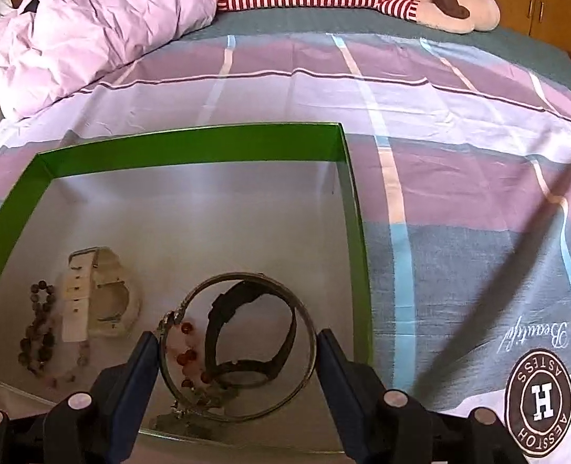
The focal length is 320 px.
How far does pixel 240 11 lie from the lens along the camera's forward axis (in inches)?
29.47

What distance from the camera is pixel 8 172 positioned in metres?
0.347

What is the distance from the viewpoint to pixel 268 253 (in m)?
0.244

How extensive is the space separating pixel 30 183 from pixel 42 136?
9.93 inches

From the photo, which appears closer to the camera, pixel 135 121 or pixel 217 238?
pixel 217 238

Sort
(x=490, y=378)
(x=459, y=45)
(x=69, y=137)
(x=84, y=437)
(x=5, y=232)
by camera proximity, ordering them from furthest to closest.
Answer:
(x=459, y=45) → (x=69, y=137) → (x=5, y=232) → (x=490, y=378) → (x=84, y=437)

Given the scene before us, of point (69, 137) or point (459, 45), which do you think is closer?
point (69, 137)

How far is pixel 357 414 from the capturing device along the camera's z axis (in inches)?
2.82

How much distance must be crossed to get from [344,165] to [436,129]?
0.723 ft

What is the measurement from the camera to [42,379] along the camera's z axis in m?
0.174

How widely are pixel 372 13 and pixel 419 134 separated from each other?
62.5 centimetres

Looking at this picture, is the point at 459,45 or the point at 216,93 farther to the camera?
the point at 459,45

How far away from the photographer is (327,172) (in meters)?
0.258

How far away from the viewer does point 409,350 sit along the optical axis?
0.194 metres

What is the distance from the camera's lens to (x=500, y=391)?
16.9 centimetres

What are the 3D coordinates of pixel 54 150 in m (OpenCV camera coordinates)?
(-0.206, -0.080, 0.234)

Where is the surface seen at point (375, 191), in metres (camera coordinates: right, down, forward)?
(0.081, -0.037, 0.283)

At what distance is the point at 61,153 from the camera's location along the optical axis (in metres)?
0.238

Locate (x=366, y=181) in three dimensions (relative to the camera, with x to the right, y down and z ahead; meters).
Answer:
(0.076, -0.047, 0.291)

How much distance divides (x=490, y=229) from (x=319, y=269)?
6.66 inches

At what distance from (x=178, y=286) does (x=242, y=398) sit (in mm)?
97

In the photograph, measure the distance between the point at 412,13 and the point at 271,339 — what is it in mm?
868

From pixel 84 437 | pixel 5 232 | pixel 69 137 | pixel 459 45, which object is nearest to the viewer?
pixel 84 437
